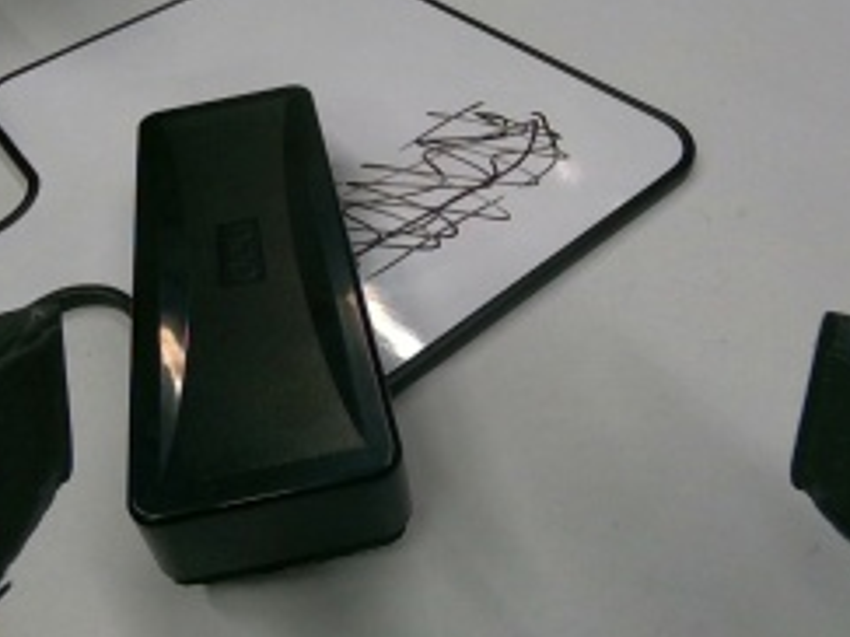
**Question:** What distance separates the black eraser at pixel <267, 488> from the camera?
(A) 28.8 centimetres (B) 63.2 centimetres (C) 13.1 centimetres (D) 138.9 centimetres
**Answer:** C

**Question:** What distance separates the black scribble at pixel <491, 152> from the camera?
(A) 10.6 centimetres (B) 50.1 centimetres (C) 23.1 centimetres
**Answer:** C

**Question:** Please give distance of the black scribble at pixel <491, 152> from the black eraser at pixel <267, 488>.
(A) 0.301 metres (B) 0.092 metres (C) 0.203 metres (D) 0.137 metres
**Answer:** D

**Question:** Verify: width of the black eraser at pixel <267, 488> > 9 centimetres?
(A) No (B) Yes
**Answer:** A

